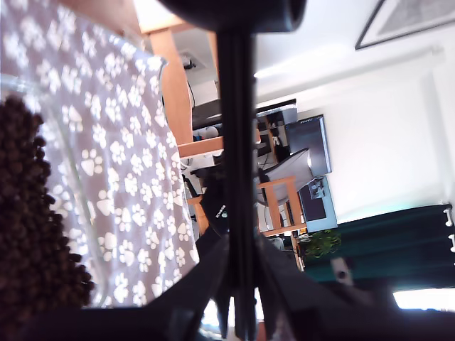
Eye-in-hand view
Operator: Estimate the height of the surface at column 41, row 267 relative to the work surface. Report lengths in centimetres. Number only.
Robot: 4.2
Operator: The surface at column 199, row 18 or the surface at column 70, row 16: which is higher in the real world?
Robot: surface at column 199, row 18
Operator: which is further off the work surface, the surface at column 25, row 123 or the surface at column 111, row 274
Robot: surface at column 25, row 123
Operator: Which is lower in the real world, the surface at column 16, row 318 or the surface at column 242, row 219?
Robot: surface at column 16, row 318
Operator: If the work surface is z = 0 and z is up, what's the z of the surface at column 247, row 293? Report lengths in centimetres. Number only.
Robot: 21.4
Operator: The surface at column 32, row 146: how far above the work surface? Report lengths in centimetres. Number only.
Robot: 4.6
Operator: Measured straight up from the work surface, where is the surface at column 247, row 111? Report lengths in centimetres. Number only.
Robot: 23.2
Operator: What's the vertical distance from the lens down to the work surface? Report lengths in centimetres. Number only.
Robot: 24.4
